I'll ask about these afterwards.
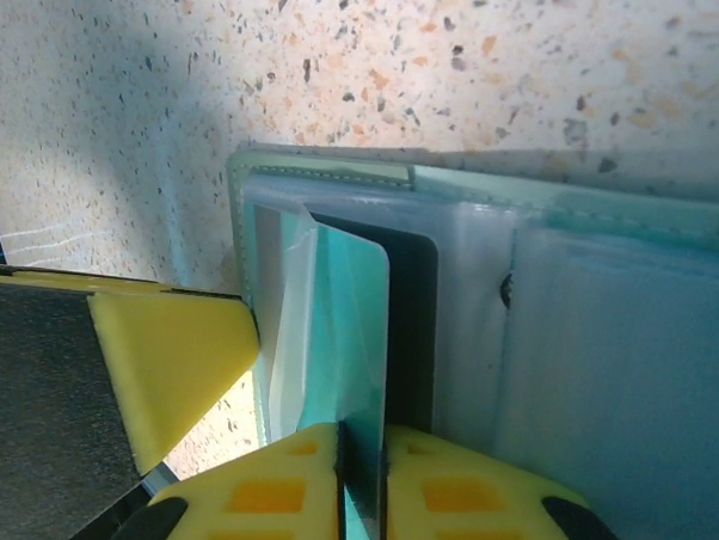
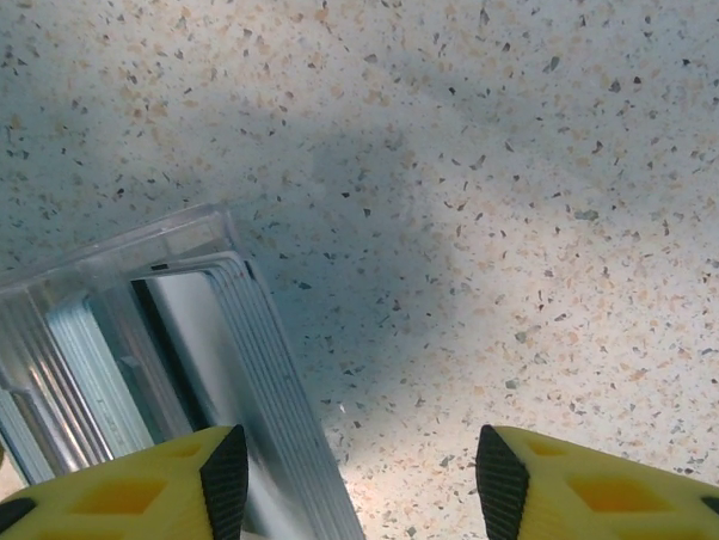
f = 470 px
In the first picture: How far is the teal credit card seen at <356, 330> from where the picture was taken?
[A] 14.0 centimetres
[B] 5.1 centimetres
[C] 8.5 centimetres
[C] 8.5 centimetres

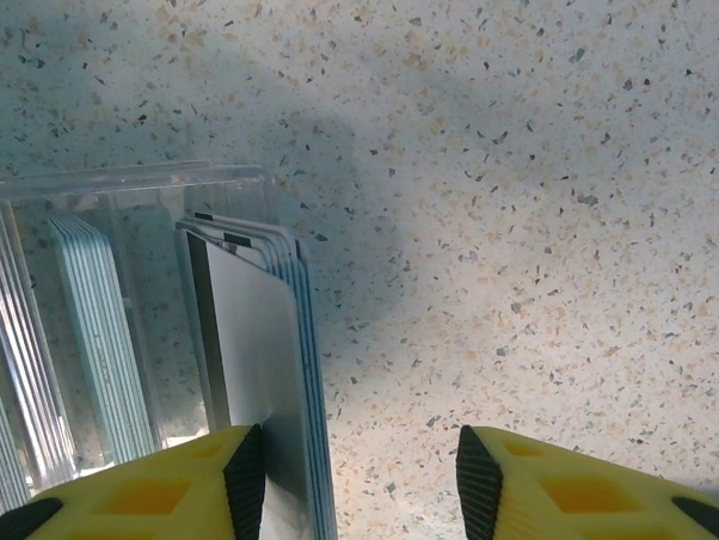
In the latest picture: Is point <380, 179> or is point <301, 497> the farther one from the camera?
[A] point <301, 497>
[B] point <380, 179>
[B] point <380, 179>

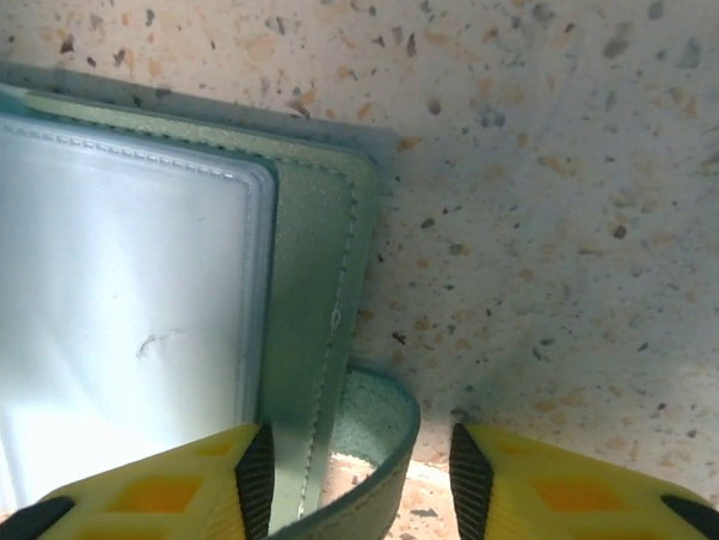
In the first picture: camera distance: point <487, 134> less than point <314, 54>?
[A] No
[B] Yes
[B] Yes

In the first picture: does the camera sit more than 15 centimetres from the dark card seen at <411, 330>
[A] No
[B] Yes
[A] No

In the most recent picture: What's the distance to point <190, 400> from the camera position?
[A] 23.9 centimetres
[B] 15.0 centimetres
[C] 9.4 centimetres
[C] 9.4 centimetres

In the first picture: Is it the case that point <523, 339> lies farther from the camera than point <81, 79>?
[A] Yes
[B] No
[B] No

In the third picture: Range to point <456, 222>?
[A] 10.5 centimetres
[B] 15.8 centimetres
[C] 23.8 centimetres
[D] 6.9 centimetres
[B] 15.8 centimetres

